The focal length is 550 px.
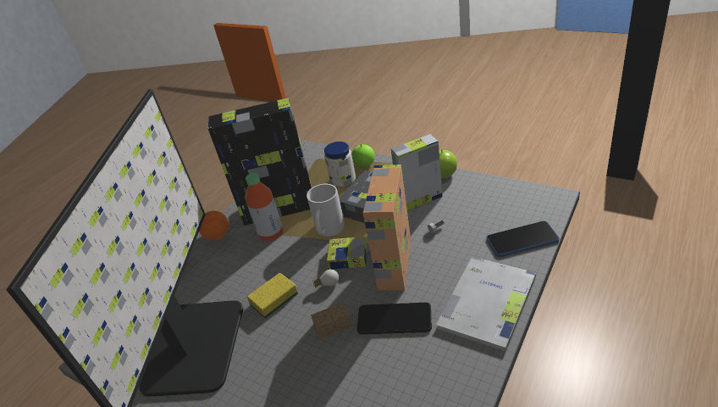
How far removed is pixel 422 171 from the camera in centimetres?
129.8

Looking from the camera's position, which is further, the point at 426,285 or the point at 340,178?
the point at 340,178

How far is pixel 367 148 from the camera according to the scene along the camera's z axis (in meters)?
1.49

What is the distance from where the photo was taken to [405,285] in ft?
3.78

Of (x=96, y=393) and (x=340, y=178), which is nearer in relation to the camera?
(x=96, y=393)

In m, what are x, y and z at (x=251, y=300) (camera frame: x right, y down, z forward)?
(-0.227, 0.204, 1.154)

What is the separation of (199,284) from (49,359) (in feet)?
5.15

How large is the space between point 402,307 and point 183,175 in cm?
52.3

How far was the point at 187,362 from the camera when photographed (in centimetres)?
107.5

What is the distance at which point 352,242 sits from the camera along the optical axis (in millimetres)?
1245

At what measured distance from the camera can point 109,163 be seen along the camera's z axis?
2.847 feet

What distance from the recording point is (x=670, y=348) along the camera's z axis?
6.472ft

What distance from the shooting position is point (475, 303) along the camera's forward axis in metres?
1.07

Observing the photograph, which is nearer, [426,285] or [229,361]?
[229,361]

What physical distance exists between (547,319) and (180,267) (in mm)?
1563

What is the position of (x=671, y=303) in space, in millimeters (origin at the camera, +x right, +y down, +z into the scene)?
(1209, 384, 2120)

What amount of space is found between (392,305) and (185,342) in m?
0.42

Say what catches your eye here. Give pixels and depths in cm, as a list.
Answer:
- phone (522,238): 120.0 cm
- box (347,253): 122.0 cm
